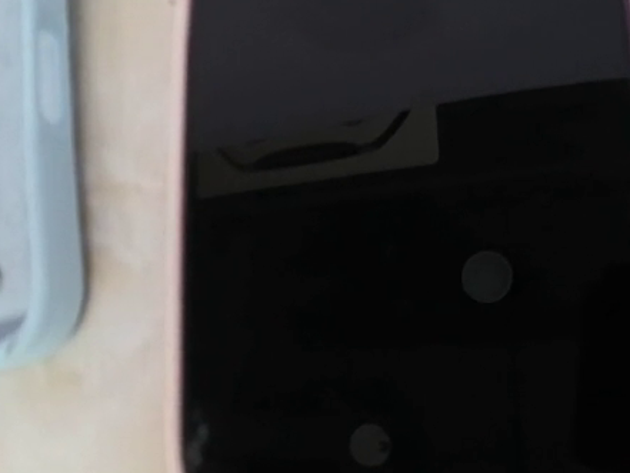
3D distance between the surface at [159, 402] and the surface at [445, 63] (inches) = 2.9
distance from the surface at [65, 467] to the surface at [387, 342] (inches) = 2.9
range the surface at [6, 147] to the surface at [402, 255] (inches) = 3.6
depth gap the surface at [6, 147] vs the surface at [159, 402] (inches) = 0.8
